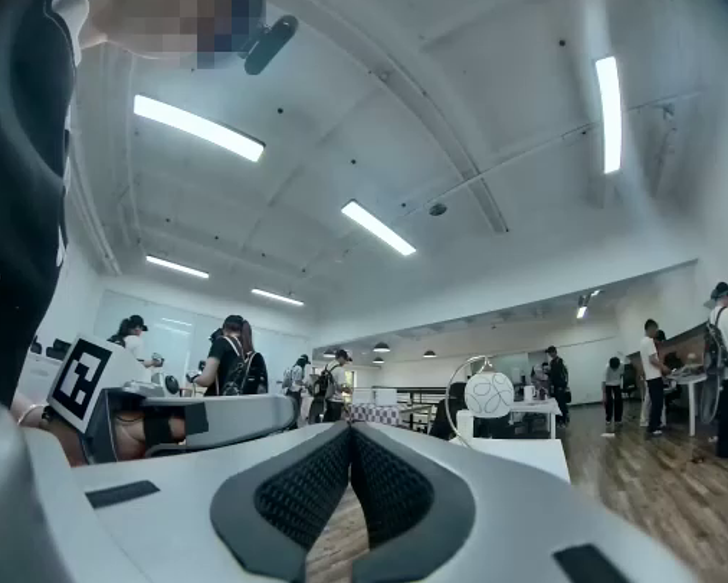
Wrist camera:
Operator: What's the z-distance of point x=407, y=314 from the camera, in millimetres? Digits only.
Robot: 4108
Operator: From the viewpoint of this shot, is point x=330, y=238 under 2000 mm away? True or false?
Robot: False
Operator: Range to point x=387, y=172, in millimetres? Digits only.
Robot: 2636
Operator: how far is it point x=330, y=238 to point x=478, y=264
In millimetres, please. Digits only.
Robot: 2621
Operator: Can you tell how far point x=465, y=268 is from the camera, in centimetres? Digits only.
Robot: 353
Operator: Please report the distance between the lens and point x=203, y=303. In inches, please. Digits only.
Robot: 173
